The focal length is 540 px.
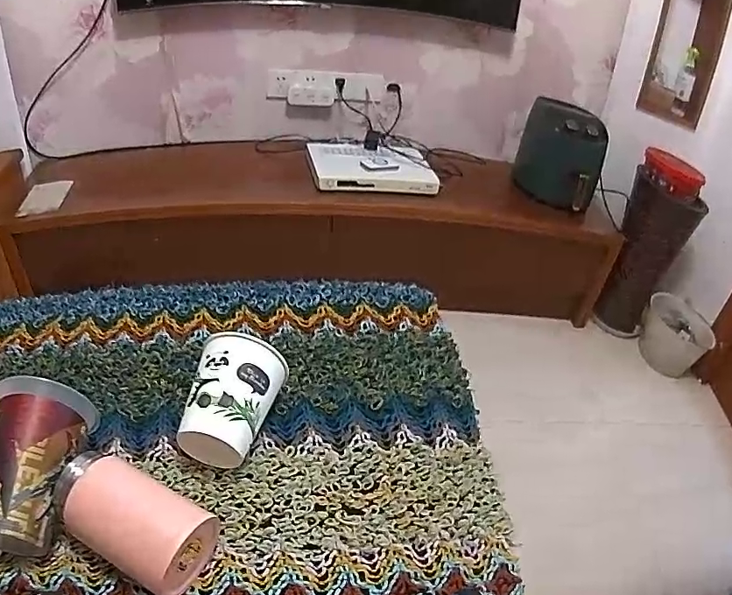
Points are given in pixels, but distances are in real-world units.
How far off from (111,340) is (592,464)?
123.1cm

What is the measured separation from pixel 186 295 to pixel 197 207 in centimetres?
80.0

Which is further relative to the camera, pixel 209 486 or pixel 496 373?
pixel 496 373

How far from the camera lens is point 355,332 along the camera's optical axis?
52.4cm

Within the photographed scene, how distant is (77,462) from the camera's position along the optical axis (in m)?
0.308

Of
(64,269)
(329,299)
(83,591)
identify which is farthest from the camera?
(64,269)

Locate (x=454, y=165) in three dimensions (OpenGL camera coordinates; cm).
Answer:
(28.0, 41.6, -163.5)

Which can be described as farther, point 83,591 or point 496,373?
point 496,373

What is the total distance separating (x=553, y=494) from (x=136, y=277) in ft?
3.962

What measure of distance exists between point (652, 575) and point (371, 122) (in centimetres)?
145.4

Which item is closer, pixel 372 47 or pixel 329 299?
pixel 329 299

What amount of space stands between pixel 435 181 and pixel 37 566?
129.1 cm

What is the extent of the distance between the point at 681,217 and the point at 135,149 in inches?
64.13

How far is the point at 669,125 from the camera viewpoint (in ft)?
5.187

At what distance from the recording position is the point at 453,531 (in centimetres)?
37.2

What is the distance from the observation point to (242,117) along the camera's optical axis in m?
1.546

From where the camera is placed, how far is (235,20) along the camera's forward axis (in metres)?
1.345

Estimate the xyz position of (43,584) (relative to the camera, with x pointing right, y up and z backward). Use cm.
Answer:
(-21.7, -18.6, -27.8)

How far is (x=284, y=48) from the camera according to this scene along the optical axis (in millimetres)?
1430

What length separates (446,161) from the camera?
5.412 feet

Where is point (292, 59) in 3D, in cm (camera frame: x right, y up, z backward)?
(-17.2, 70.2, -145.2)

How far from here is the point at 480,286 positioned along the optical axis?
157.3 centimetres

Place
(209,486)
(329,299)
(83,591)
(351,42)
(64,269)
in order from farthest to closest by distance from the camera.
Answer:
(351,42) > (64,269) > (329,299) > (209,486) > (83,591)
